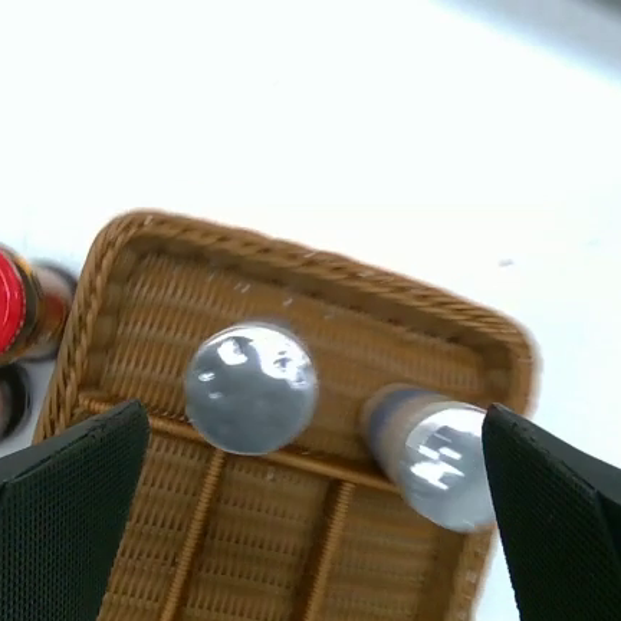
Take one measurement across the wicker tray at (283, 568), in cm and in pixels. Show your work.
Real size ≈ 29.2 cm
Edge pixels: (38, 427), (488, 544)
Apparent size = √((488 - 38)² + (544 - 427)²) = 465 px
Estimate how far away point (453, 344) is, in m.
0.417
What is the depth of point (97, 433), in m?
0.122
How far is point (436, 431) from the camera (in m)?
0.264
